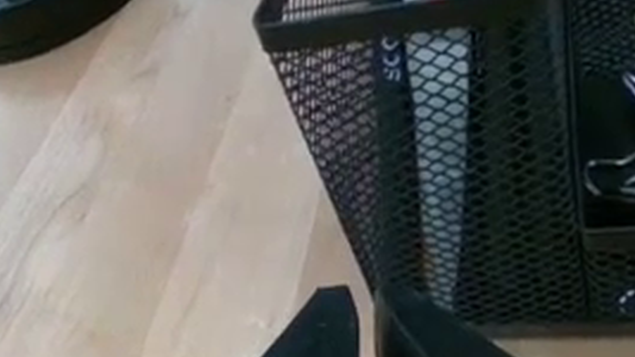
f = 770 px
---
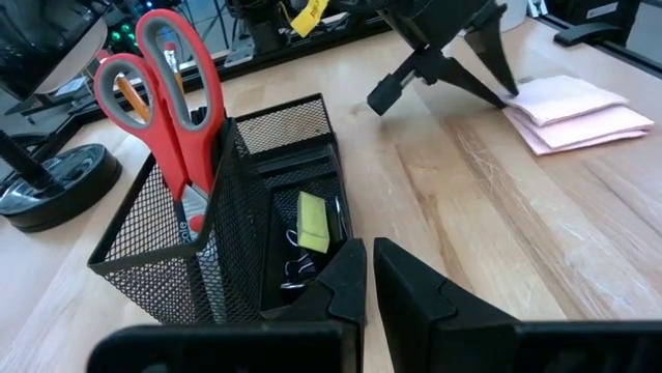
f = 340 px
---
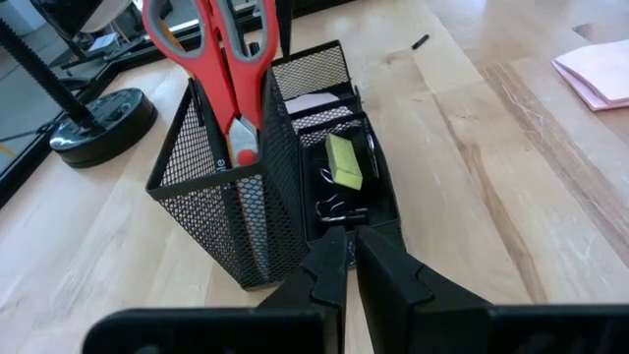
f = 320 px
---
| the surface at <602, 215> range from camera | 7 inches. |
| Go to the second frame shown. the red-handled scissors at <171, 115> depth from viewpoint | 7 inches. |
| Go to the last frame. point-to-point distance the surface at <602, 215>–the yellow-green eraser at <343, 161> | 6 inches. |
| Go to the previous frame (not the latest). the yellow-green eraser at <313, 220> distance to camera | 9 inches. |
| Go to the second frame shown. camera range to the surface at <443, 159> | 11 inches. |
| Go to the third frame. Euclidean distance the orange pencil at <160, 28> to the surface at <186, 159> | 3 inches. |
